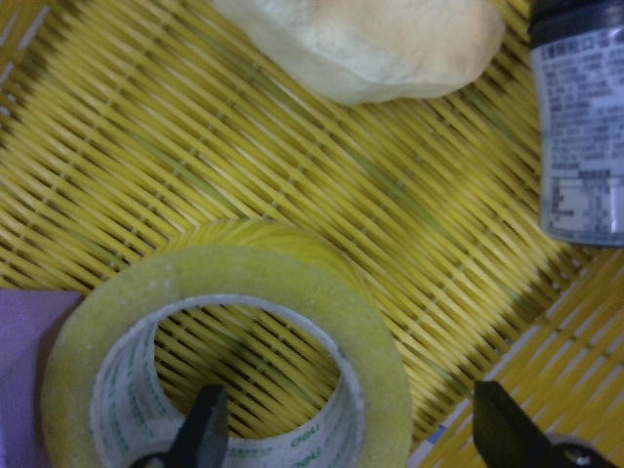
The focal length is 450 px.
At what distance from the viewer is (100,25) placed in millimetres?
158

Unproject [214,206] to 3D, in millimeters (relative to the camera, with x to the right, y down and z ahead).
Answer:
(-38, -11, 172)

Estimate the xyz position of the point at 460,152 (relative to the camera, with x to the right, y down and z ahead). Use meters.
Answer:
(0.055, -0.031, 0.169)

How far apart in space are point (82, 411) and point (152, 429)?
0.038 m

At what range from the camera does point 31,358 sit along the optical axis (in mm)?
133

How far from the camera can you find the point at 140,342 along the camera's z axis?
0.166 m

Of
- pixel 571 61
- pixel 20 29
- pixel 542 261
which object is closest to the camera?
pixel 571 61

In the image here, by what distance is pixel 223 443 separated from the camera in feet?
0.488

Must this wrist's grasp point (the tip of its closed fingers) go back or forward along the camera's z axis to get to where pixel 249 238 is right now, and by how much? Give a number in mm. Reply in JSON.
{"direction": "back", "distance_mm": 22}

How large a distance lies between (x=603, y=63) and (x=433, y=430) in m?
0.151

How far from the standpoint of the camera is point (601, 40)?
12.1cm

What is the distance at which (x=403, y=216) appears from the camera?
174 mm

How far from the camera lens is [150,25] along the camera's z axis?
0.158 metres

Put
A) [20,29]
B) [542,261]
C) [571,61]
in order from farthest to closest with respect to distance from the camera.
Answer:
1. [542,261]
2. [20,29]
3. [571,61]

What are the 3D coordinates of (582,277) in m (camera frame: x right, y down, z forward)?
(0.105, 0.016, 0.176)

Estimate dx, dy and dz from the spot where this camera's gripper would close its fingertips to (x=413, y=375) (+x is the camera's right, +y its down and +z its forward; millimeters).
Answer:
(29, 0, 27)

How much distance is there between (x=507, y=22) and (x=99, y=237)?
168mm

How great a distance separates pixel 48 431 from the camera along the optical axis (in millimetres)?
133

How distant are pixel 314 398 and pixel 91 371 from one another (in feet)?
0.298

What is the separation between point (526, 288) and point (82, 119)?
0.180m

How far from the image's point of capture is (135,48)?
16.0 centimetres

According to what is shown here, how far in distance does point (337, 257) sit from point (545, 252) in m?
0.083

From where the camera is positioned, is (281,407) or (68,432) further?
(281,407)

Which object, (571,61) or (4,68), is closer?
(571,61)

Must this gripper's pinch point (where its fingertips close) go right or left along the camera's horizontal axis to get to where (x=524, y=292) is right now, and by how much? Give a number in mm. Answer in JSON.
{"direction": "right", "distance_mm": 71}

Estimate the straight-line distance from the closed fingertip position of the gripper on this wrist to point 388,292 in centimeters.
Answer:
4.4

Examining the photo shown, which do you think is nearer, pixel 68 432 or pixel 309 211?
pixel 68 432
